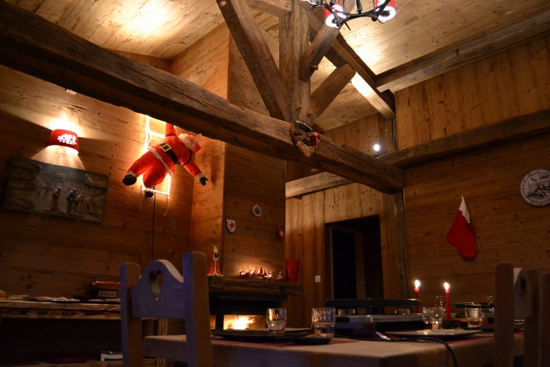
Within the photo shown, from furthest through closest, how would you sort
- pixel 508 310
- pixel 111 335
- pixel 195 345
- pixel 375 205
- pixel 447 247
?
pixel 375 205 > pixel 447 247 > pixel 111 335 > pixel 508 310 > pixel 195 345

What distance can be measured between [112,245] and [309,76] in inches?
110

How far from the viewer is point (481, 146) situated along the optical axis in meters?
5.37

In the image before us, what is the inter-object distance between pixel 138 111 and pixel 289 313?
5026 millimetres

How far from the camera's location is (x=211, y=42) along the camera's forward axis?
6.06 metres

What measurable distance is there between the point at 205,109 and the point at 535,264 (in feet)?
12.5

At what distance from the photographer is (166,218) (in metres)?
5.35

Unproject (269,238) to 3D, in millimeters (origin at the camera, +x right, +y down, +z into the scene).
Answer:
(-67, 717, 5758)

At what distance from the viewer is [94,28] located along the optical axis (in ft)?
16.5

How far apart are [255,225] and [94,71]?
3048 mm

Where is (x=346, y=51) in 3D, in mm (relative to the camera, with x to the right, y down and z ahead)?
(965, -1780, 5984)

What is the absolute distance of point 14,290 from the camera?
4.02 meters

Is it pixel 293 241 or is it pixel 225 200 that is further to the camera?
pixel 293 241

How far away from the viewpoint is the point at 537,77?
523 centimetres

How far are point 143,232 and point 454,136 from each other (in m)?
3.94

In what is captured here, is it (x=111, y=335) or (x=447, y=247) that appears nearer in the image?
(x=111, y=335)

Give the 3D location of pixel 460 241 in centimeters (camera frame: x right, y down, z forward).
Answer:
(226, 70, 536)

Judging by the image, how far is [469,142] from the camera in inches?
210

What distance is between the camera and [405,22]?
18.8ft

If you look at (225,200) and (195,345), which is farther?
(225,200)

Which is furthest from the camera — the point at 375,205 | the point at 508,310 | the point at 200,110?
the point at 375,205

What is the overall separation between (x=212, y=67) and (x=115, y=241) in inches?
104

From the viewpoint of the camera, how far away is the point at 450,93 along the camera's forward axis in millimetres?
5973
